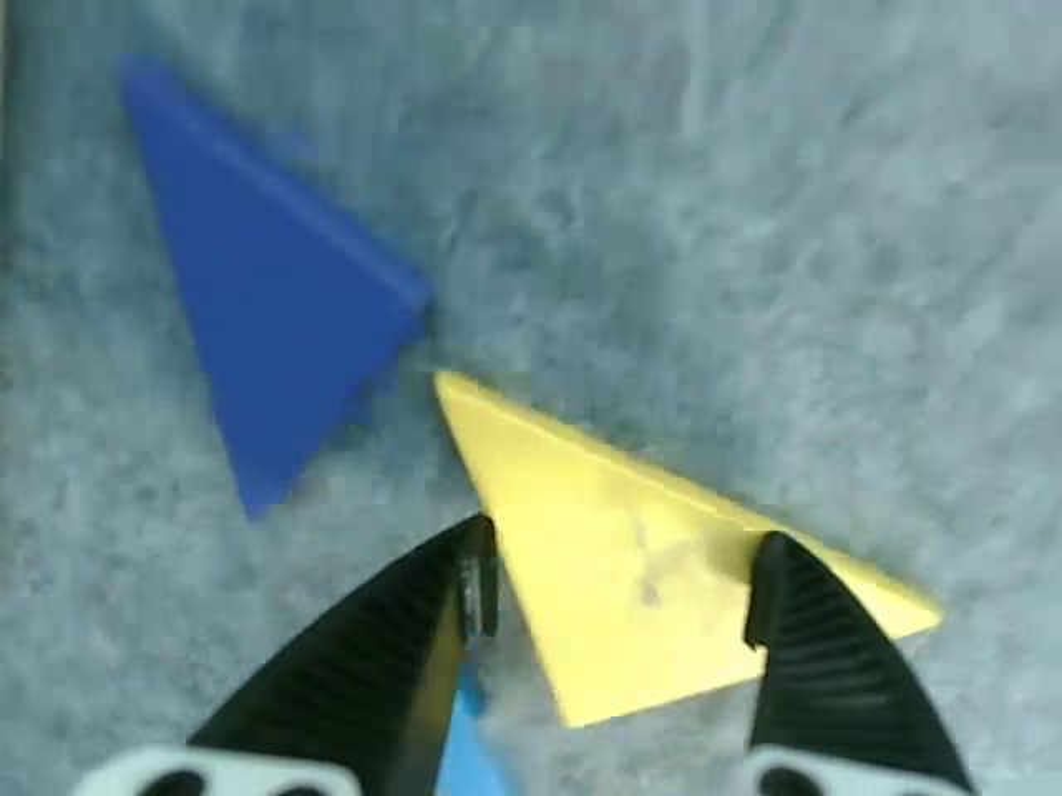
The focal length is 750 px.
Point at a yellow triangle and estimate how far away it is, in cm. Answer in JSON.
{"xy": [647, 548], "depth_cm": 11.2}
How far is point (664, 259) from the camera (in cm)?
10.1
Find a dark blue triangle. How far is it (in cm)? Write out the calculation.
Position in the image: (267, 299)
Endpoints: (179, 290), (373, 232)
Size in pixels = √((373 - 179)² + (290 - 232)²) = 202 px
Physical size ≈ 2.6 cm
Depth = focal length × physical size / size in pixels = 750 × 2.6 / 202 = 9.7 cm
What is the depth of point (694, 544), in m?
0.111
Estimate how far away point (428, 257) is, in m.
0.102
